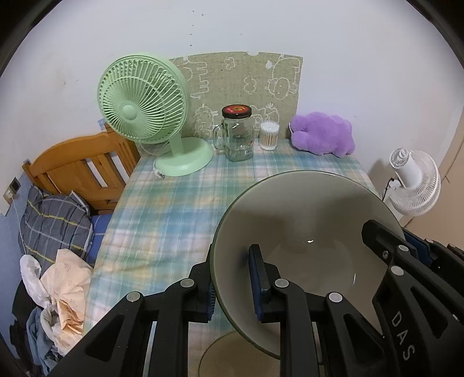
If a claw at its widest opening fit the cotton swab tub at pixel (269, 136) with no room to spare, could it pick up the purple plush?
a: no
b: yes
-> a
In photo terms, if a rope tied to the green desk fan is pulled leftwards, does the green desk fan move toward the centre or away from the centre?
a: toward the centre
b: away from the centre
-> b
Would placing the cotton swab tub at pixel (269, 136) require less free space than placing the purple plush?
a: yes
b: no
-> a
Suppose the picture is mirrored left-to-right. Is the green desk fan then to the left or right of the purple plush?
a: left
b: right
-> b
